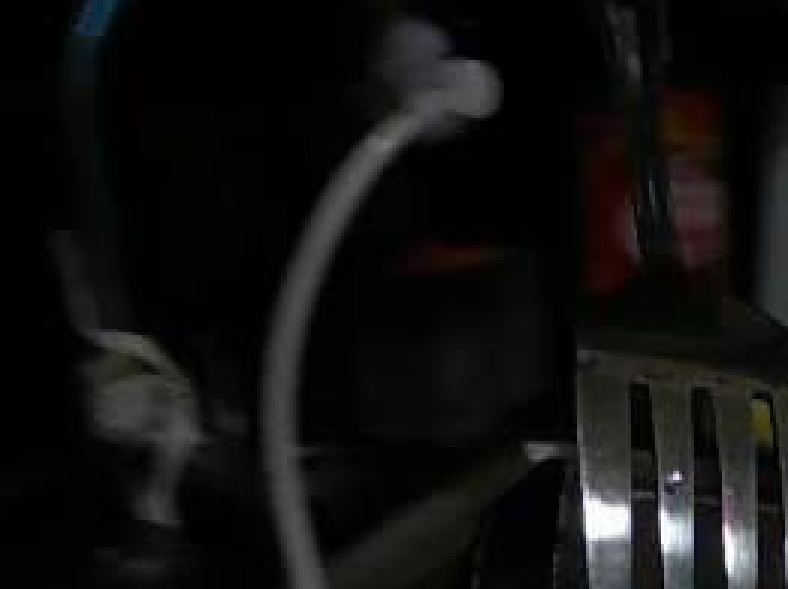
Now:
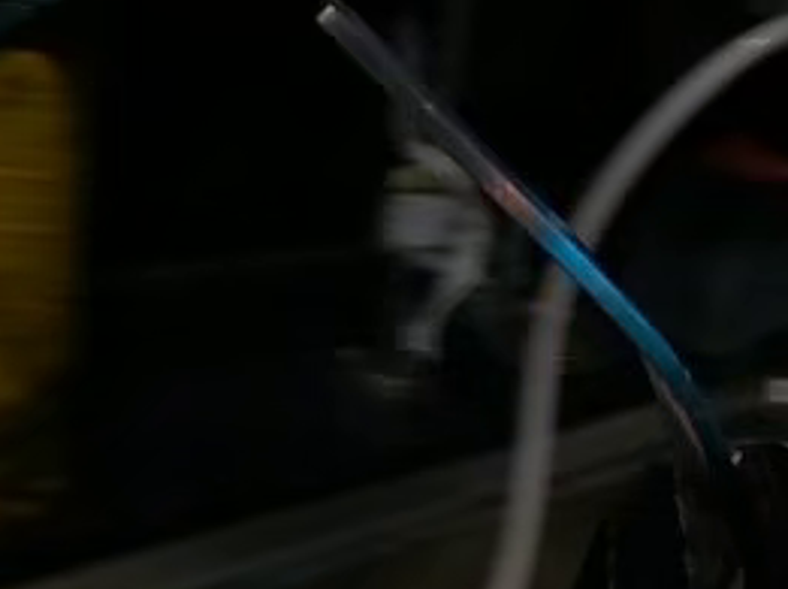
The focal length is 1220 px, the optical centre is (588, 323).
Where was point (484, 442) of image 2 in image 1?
[260, 588]
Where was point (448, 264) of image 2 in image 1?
[164, 435]
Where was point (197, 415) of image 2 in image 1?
out of view
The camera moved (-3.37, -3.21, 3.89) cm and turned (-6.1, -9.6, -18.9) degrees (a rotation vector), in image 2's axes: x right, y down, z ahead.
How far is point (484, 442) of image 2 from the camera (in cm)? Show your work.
Same point in image 1: (260, 588)
Lens distortion: small
Corrected for the turn = (260, 588) rotated by (6.1, 9.6, 18.9) degrees = (428, 368)
Shift in y = 368 - 442 = -74 px
Pixels from centre = 368 - 323 = 45 px
Depth = (focal length * move down - pixels from centre * move ahead) / shift = (1220 * (-3.21) - 45 * 3.89) / (-74) = (-3916.2 - 175.05) / (-74) = -4091.25 / (-74) = 55.3 cm
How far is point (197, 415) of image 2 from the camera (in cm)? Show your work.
Same point in image 1: out of view, so can't triangulate
Depth: about 51.3 cm
